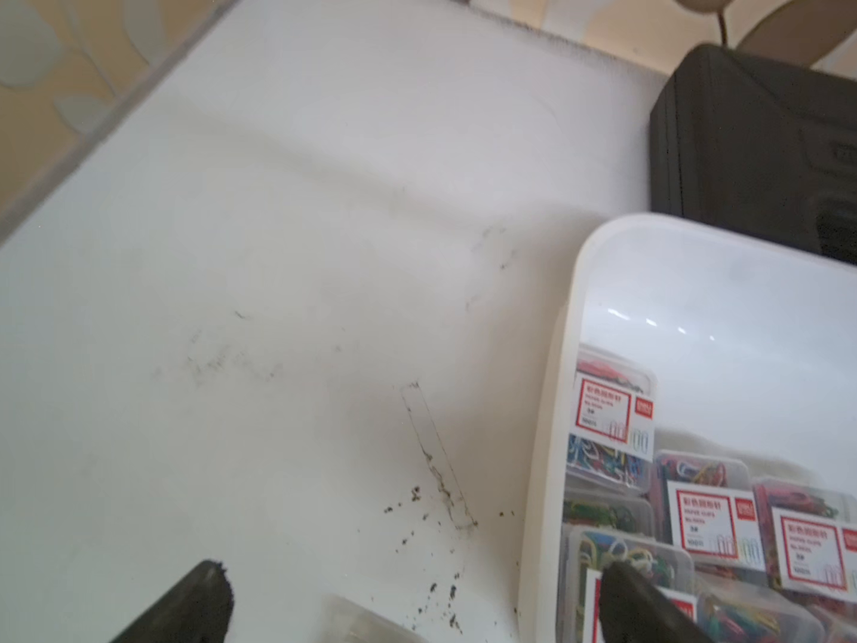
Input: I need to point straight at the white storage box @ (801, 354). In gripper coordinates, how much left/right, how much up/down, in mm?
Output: 250 mm right and 28 mm down
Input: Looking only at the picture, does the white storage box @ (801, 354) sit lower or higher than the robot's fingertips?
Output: higher
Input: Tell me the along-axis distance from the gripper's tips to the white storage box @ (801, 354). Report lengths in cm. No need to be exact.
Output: 17 cm
